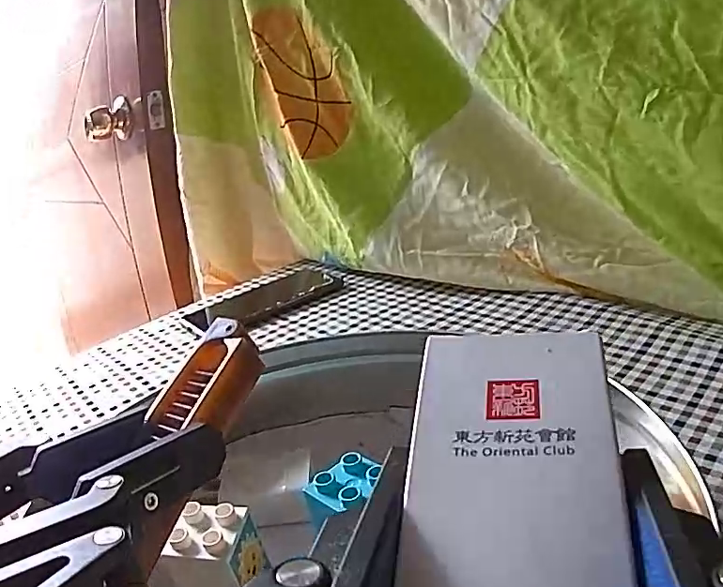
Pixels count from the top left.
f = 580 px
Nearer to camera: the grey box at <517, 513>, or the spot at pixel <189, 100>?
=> grey box at <517, 513>
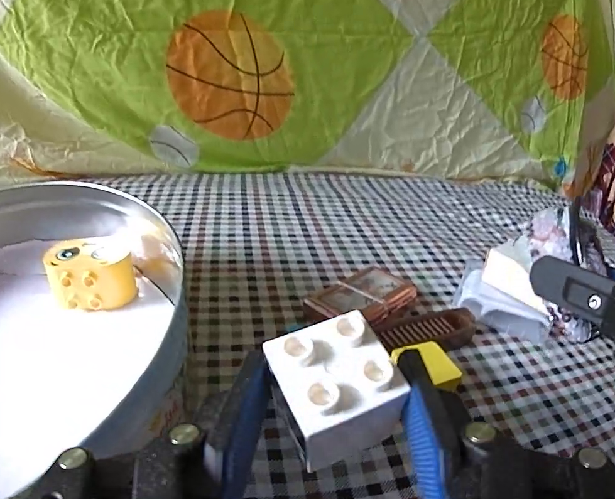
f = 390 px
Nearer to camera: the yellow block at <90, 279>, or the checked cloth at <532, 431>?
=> checked cloth
